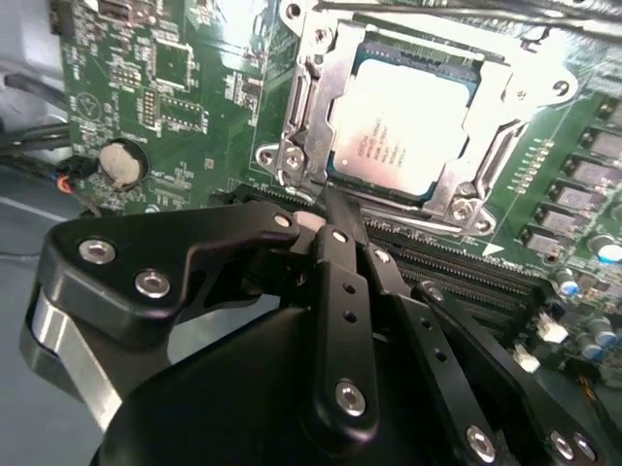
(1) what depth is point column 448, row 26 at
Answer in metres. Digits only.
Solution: 0.125
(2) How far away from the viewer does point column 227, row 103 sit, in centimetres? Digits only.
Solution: 15.7
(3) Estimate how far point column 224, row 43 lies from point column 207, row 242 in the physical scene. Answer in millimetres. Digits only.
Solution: 95
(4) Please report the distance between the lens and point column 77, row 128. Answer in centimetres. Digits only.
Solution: 18.0
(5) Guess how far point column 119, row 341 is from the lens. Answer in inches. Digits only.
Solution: 2.6
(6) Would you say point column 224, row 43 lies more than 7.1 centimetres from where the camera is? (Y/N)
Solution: Y.
